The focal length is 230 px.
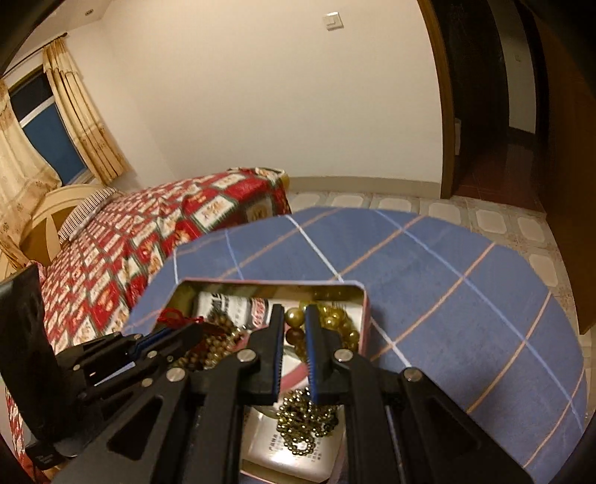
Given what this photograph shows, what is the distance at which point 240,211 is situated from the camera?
0.447 meters

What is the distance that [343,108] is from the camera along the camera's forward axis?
1.007 meters

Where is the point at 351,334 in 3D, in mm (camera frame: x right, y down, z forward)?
(43, 58, 152)

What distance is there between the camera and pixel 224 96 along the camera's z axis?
3.939ft

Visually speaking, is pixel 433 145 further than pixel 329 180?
No

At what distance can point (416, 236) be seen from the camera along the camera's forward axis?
21.9 cm

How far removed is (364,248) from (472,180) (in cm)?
157.1

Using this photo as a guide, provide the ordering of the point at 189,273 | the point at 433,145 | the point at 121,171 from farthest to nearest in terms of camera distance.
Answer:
the point at 121,171 > the point at 433,145 > the point at 189,273

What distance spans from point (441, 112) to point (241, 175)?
1.015 m

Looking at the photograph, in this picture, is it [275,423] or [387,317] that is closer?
[275,423]

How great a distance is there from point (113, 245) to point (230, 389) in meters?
0.754

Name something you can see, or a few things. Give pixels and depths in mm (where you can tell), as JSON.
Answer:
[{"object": "red patterned quilt", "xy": [149, 238], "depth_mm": 430}, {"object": "dark metallic ball chain", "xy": [305, 421]}, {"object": "blue checked cloth", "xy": [465, 298], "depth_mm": 155}]

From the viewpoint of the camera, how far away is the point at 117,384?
3.32 inches

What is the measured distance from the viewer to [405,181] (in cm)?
117.3

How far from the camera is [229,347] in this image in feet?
0.607

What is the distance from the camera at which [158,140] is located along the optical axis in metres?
1.748

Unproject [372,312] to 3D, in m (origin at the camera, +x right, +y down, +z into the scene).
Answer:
(0.072, 0.052, 0.188)

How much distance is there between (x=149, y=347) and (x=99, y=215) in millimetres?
1667
